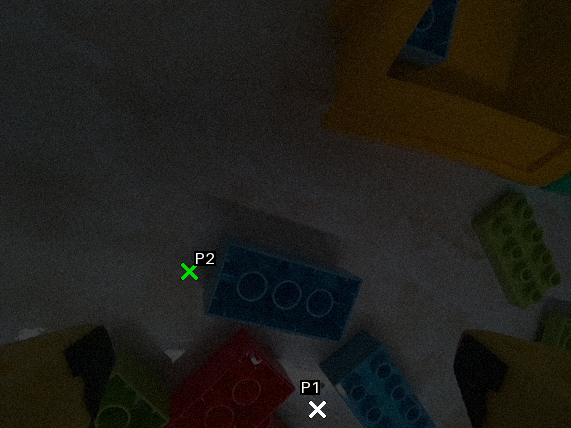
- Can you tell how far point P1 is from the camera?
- approximately 0.188 metres
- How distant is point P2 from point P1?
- approximately 0.104 metres
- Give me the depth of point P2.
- approximately 0.160 metres
